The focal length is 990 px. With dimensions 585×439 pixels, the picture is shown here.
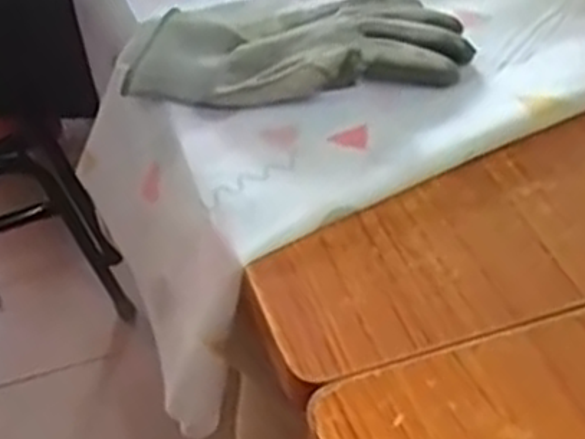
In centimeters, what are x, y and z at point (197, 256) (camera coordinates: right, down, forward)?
(-5.6, 2.2, 58.1)

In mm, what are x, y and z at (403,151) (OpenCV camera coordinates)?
(66, -40, 600)

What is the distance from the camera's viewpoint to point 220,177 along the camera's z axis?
1.946ft

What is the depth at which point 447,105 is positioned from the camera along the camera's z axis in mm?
630

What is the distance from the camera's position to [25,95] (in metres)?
1.006

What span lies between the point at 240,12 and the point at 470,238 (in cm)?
25.0

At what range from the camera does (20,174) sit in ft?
3.543

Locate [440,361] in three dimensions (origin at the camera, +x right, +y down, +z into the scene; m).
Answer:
(0.074, 0.072, 0.502)

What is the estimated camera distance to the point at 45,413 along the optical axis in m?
1.157

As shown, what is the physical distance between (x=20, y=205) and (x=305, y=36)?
21.69 inches

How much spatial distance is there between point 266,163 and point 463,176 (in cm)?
11.7

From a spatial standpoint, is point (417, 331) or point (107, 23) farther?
point (107, 23)

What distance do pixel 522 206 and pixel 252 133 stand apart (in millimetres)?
170

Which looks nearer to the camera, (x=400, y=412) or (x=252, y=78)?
(x=400, y=412)

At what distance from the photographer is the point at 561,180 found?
1.943 ft

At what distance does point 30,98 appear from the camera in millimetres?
1013

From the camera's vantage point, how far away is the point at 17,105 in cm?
101.2

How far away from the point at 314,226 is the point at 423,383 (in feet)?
0.391

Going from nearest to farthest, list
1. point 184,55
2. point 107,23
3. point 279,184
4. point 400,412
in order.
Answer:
point 400,412 → point 279,184 → point 184,55 → point 107,23

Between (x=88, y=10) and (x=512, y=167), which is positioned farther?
(x=88, y=10)

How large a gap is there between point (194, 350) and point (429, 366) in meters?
0.153

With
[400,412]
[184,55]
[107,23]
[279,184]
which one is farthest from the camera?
[107,23]

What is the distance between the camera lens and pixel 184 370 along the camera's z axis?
0.595 m
